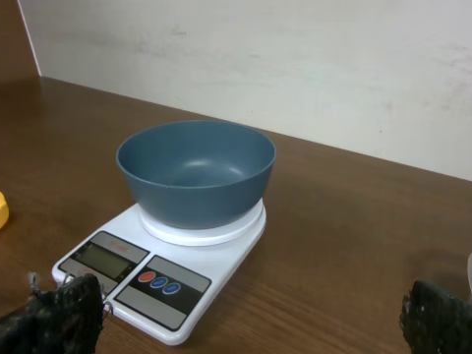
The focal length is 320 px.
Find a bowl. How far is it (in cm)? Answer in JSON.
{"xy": [196, 163], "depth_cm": 42.4}
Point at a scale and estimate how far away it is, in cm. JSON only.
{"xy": [163, 266], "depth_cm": 30.4}
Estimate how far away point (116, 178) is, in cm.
47.9
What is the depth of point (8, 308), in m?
0.28
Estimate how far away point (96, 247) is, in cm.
32.3
